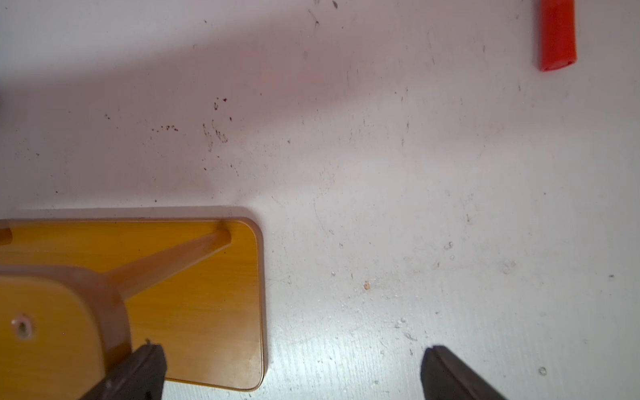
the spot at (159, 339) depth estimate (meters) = 0.227
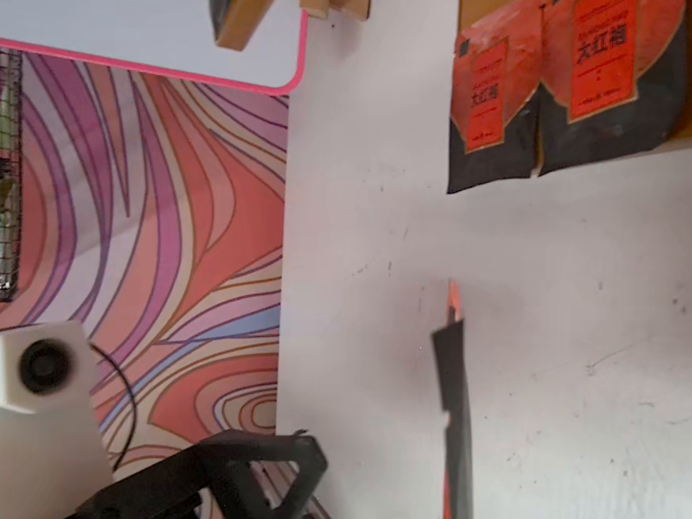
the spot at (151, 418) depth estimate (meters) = 0.737
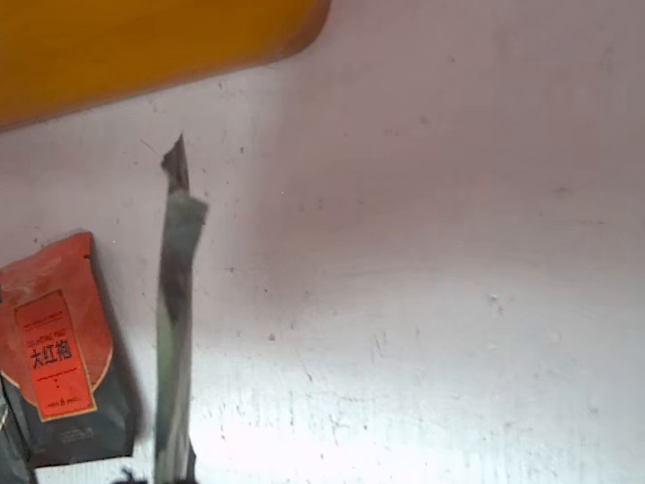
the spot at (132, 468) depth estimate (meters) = 0.233
